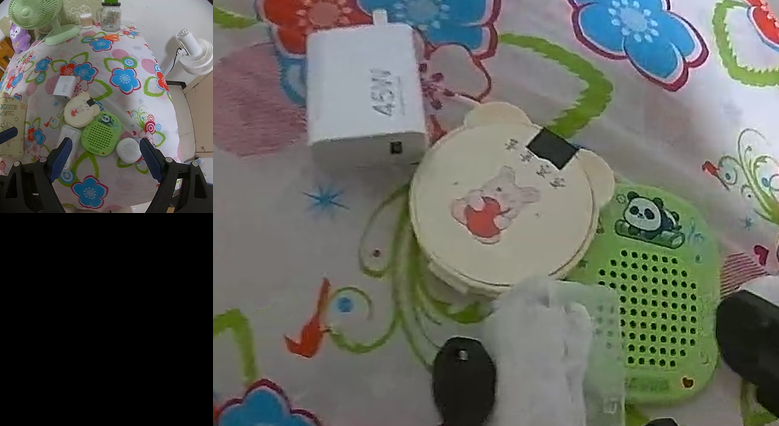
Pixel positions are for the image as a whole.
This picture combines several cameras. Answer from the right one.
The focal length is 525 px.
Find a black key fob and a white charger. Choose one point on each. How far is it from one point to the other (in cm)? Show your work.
Black key fob: pixel (463, 387), depth: about 17.7 cm
White charger: pixel (367, 98), depth: about 19.5 cm
Offset in the image plane: about 11.2 cm
Depth offset = 19.5 - 17.7 = 1.8 cm
Total distance = sqrt(offset in the image plane^2 + depth offset^2) = sqrt(11.2^2 + 1.8^2) = 11.3 cm
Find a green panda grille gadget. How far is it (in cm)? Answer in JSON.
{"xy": [661, 304], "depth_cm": 19.7}
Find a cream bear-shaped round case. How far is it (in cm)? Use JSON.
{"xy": [502, 217], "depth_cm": 19.8}
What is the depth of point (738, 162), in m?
0.22
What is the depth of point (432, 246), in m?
0.20
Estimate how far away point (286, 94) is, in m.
0.22
